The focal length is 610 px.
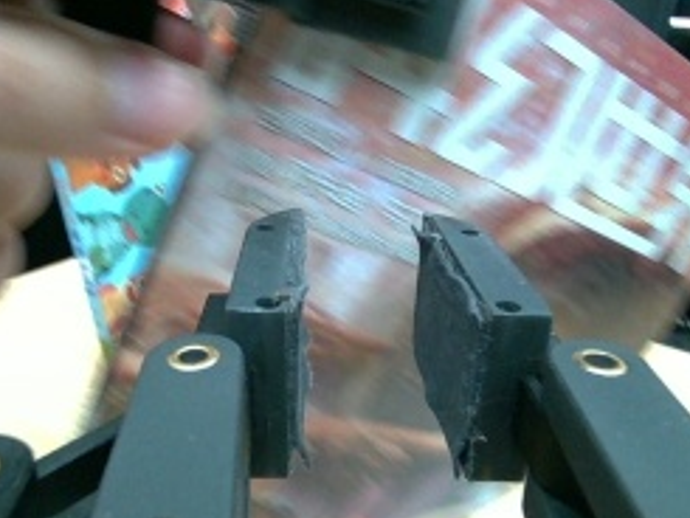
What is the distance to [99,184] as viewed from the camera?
0.297 meters

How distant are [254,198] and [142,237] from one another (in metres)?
0.186

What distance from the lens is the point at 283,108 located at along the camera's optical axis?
147mm

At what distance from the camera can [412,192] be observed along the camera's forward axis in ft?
0.553

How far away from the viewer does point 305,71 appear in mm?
145

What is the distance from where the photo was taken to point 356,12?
0.100 meters

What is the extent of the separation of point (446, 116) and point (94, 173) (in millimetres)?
200

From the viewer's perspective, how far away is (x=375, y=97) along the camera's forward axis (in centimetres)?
15.3

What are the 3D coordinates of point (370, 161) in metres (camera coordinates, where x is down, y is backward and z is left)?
(-0.025, -0.160, -0.006)

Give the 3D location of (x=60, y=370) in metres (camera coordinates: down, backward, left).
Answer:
(0.077, -0.416, 0.198)

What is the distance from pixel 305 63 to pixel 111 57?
73 mm

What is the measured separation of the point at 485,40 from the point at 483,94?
0.55 inches

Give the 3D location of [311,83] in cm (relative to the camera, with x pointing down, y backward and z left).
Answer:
(-4.3, -14.7, 0.8)

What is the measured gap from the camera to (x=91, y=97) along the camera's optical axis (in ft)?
0.247

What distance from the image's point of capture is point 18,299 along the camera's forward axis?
501 millimetres

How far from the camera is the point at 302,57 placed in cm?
14.3
